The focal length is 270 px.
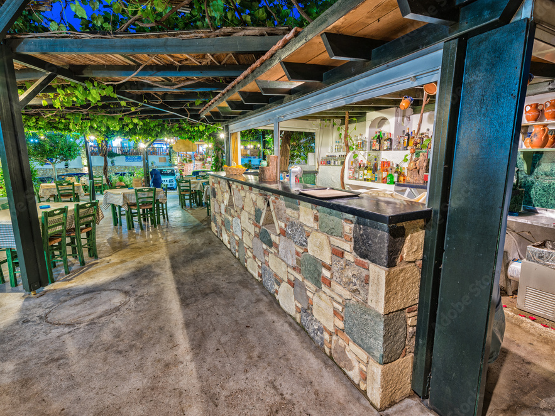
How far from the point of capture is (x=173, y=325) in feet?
8.97

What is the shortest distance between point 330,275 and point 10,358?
8.86ft

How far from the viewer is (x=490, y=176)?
132 cm

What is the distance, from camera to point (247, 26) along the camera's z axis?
2.73 meters

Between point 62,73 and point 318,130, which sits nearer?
point 62,73

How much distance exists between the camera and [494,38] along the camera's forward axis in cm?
127

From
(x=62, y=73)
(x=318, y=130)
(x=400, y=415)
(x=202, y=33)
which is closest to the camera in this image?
(x=400, y=415)

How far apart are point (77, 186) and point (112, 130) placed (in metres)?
2.47

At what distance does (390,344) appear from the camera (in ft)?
5.57

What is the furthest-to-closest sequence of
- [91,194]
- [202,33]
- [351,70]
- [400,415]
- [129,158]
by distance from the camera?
[129,158] → [91,194] → [202,33] → [351,70] → [400,415]

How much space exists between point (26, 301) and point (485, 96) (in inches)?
184

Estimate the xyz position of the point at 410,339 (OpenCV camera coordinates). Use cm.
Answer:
(89, 88, 179)

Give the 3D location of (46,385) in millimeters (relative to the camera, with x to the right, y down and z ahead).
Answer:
(-1659, 1283, 2063)

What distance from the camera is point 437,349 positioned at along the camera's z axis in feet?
5.44

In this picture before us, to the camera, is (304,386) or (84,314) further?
(84,314)

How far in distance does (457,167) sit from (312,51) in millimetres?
1304

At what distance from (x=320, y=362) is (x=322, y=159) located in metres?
4.95

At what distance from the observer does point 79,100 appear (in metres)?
4.64

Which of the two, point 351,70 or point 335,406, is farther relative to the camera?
point 351,70

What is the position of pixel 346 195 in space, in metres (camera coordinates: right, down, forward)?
(0.56, -0.10, 2.17)

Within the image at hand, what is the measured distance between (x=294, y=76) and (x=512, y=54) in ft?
4.86

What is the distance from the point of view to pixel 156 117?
26.2 feet

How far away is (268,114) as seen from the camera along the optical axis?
12.8 feet
